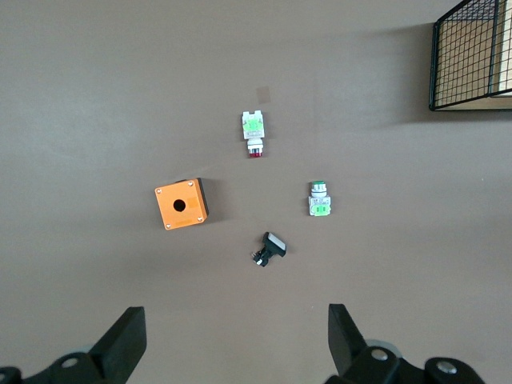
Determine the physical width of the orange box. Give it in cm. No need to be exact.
I'd say 8 cm.

